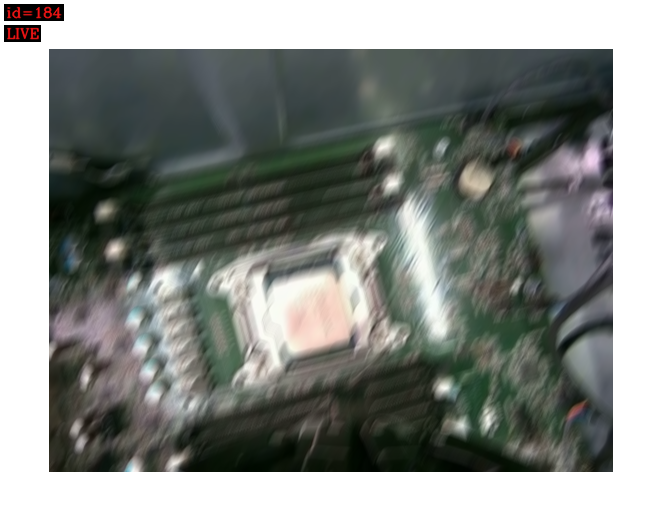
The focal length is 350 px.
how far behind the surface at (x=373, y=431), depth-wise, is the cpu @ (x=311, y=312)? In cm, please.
8.5

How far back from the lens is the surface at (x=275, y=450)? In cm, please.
9.7

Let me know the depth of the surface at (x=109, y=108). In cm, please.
12.1

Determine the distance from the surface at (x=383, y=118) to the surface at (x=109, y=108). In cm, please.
13.0

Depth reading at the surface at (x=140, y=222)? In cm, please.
18.8

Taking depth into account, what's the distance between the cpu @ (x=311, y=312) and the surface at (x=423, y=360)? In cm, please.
7.1

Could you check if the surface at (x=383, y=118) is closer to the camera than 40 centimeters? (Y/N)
Y

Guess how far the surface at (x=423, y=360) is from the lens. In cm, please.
20.2

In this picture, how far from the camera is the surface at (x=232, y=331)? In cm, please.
19.6

